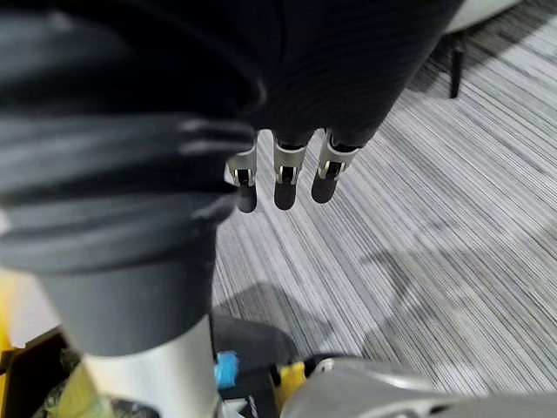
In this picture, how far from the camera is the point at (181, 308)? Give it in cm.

6 cm.

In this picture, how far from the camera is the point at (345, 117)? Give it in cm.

8 cm.

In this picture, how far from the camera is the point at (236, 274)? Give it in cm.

72 cm.

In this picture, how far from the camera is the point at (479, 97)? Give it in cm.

56 cm.

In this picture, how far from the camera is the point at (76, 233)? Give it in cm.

5 cm.

